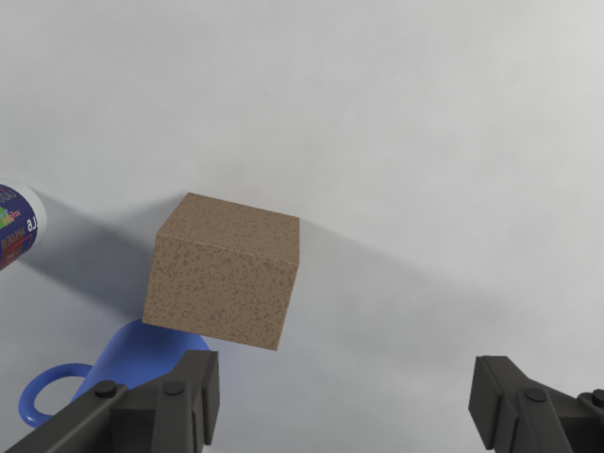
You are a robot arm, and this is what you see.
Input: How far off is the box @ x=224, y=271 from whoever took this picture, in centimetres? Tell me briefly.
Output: From the viewpoint of this photo, the box @ x=224, y=271 is 31.3 centimetres away.
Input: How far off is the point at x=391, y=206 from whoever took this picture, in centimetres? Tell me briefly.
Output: From the viewpoint of this photo, the point at x=391, y=206 is 39.7 centimetres away.
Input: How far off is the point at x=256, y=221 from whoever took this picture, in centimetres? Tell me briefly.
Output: From the viewpoint of this photo, the point at x=256, y=221 is 36.7 centimetres away.
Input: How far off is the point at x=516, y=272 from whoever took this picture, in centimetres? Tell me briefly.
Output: From the viewpoint of this photo, the point at x=516, y=272 is 41.4 centimetres away.
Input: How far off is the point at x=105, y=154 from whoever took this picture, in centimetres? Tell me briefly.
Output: From the viewpoint of this photo, the point at x=105, y=154 is 38.5 centimetres away.
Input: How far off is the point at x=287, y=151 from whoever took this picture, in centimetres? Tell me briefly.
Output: From the viewpoint of this photo, the point at x=287, y=151 is 38.4 centimetres away.
